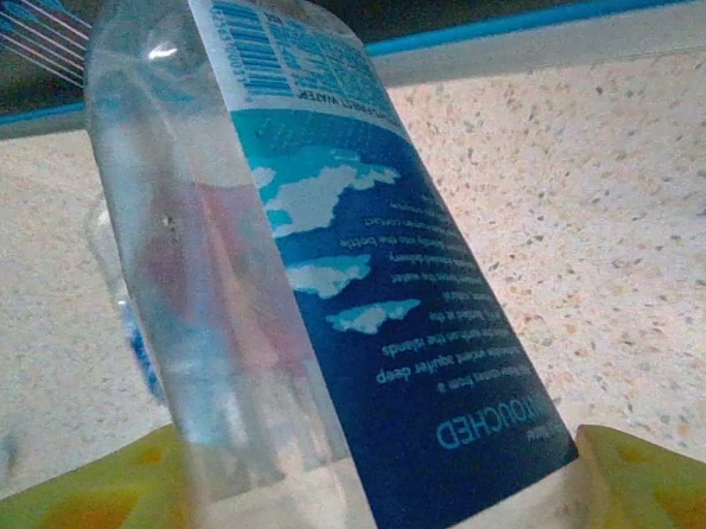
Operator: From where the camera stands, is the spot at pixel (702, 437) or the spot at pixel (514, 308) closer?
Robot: spot at pixel (702, 437)
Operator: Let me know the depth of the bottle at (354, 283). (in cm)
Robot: 7.3
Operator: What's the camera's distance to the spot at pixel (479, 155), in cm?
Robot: 23.1
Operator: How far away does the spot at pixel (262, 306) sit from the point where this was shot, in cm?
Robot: 7.6
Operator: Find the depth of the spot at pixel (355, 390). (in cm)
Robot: 6.8
